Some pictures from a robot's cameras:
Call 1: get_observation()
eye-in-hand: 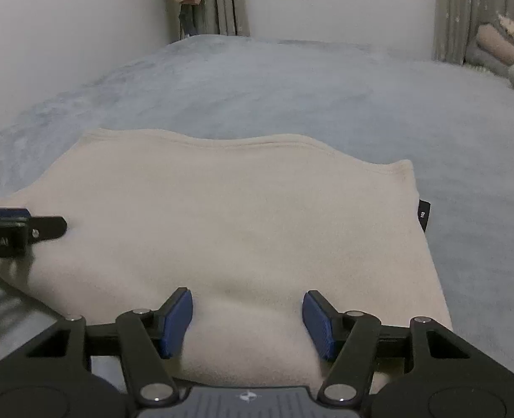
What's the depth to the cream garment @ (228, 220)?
Around 0.20 meters.
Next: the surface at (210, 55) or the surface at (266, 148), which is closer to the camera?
The surface at (266, 148).
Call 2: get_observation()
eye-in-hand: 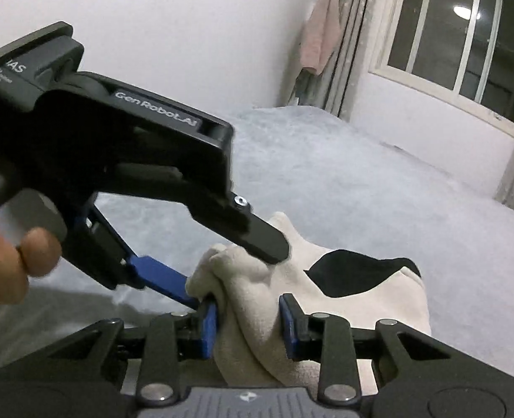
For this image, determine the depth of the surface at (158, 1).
Around 1.18 meters.
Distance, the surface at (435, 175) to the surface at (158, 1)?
Around 1.48 meters.
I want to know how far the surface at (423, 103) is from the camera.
Around 2.15 meters.
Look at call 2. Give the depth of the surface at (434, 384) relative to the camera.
Around 0.05 meters.
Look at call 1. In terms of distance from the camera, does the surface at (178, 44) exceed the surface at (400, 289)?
Yes.
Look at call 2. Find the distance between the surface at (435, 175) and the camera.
Around 1.16 meters.
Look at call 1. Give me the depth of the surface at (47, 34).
Around 1.06 meters.
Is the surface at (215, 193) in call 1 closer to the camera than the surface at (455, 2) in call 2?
Yes.
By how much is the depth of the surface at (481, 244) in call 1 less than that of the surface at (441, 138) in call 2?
1.96 meters.
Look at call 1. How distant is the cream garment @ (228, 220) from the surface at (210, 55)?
Around 0.84 meters.
